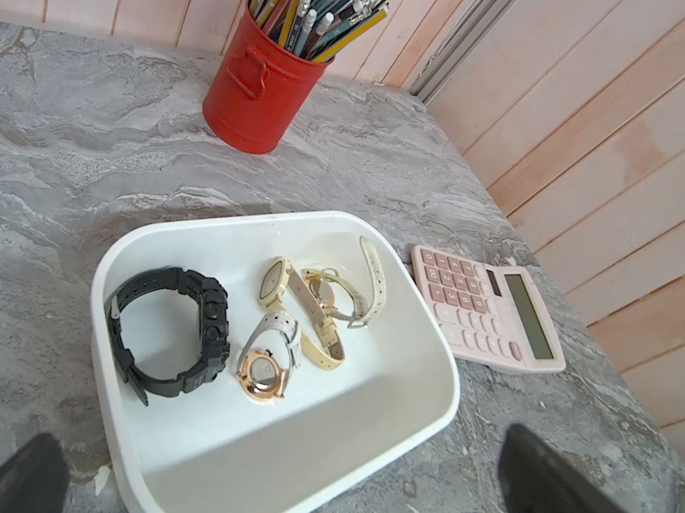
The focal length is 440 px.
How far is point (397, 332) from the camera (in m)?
0.352
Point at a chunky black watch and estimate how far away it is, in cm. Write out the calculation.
Position in the image: (198, 285)
Edge pixels: (155, 269), (188, 391)
Size in pixels = sqrt((188 - 155)**2 + (391 - 269)**2) = 126 px
Actual size ~ 7.6 cm
Depth = focal length * actual size / size in pixels = 440 * 7.6 / 126 = 26.5 cm
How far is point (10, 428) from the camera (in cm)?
22.8
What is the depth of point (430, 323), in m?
0.334
